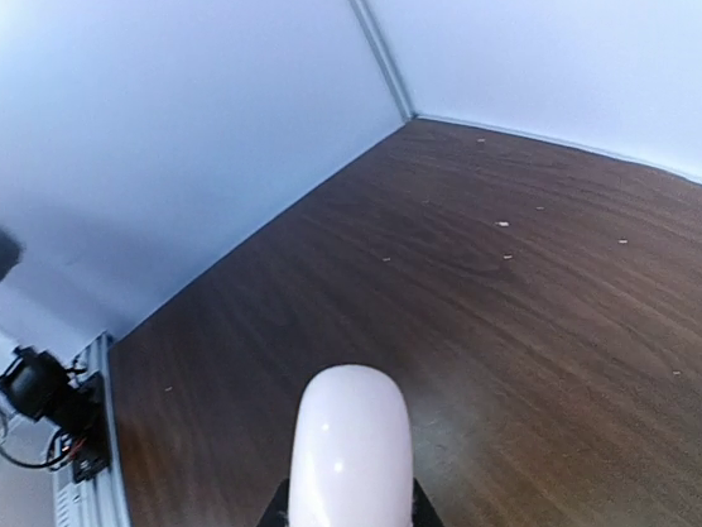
Question: the spot at <429, 363> or the spot at <301, 44> nearer to camera
Answer: spot at <429, 363>

Question: How far back from the lens is the spot at <340, 245>? Answer in cm. Digits only.
Answer: 56.5

Question: Measure the straight-line distance from the spot at <340, 245> to the spot at <27, 506>. Answer in cm. Digits only.
Answer: 59.8

Question: How much farther into the scene does the spot at <27, 506> lie than the spot at <447, 464>? Answer in cm. Digits only.
Answer: 12.7

Question: How far does the spot at <549, 311> lie from the point of view of this shot? Answer in cm. Digits only.
Answer: 35.3

Question: What's the z-distance of the spot at <89, 410> from the camera? Answer in cm. Digits only.
Answer: 48.3

